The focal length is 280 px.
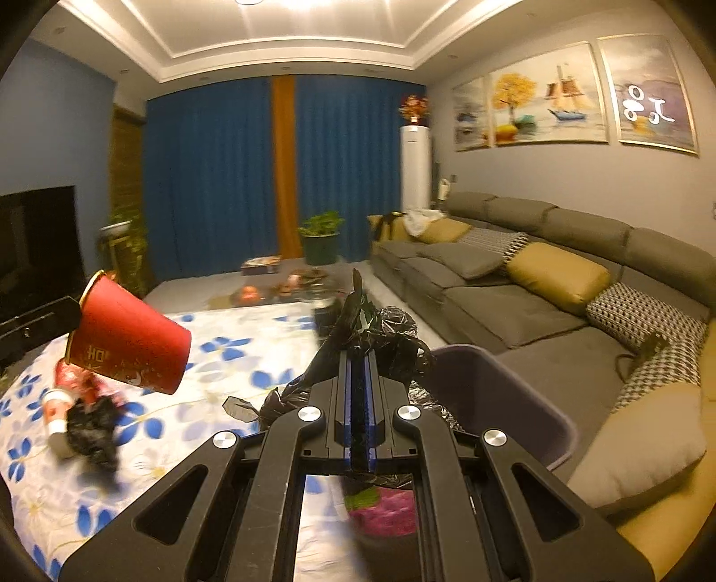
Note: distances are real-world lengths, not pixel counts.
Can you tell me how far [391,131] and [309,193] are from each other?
1.305 metres

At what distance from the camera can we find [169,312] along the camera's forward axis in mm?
2113

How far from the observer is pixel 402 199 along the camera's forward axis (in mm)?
3229

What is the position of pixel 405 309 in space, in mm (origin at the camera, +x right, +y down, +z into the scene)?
(374, 123, 2066)

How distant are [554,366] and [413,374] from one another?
901 mm

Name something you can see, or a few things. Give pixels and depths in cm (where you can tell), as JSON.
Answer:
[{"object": "black wad", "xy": [92, 432]}, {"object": "grey bin", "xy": [501, 399], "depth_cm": 29.6}, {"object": "crumpled black plastic bag", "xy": [381, 331], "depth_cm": 11.9}, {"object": "TV", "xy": [36, 242]}]

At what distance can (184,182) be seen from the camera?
2.635 meters

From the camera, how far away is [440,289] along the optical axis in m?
1.538

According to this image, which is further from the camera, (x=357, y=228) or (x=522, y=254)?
(x=357, y=228)

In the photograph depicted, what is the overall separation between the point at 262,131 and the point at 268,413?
338.4 centimetres

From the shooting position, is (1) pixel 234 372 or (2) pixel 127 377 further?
(1) pixel 234 372

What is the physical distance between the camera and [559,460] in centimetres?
15.6

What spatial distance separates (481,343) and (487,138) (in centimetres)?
207.0

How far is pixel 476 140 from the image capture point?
2280 mm

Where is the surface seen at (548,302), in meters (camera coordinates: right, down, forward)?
(1.041, 0.052, 1.238)

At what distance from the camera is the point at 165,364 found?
0.434ft

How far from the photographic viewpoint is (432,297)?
1.627 meters

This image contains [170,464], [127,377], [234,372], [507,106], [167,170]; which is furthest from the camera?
[167,170]
